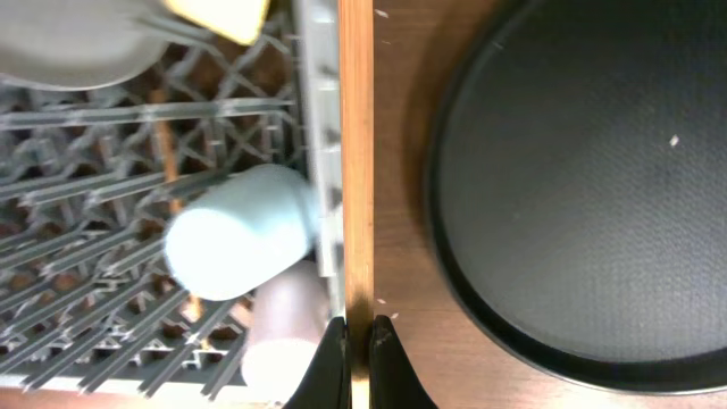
Input: is the surface at 136,373 nearer to camera compared to the small light blue cup
Yes or no? If something is missing from the image, reply "NOT_FOUND".
Output: no
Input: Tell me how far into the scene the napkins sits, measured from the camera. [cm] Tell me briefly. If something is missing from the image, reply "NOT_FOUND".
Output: NOT_FOUND
Input: Determine whether the small pink cup or the surface at 378,302 is closer to the camera. Tell me briefly. If something is missing from the image, reply "NOT_FOUND".
Output: I'd say the small pink cup.
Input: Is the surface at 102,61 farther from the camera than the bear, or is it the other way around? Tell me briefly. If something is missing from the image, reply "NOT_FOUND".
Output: NOT_FOUND
Input: Camera distance of the thin wooden chopstick located at 354,170 in cm? Tell me briefly. If something is missing from the image, reply "NOT_FOUND".
Output: 8.0 cm or so.
Input: Judging from the image, how far is the surface at 509,164 from the surface at 25,92 in cm? Tell me briefly.
Output: About 40.8 cm, straight-line.
Input: Point to a blurred brownish stick, then give the depth in cm. If something is missing from the image, reply "NOT_FOUND".
Output: 168,143, 30.7 cm
Input: How far from the surface at 67,249 is the surface at 119,298 in cm? Tell me briefly.
Output: The distance is about 7.2 cm.
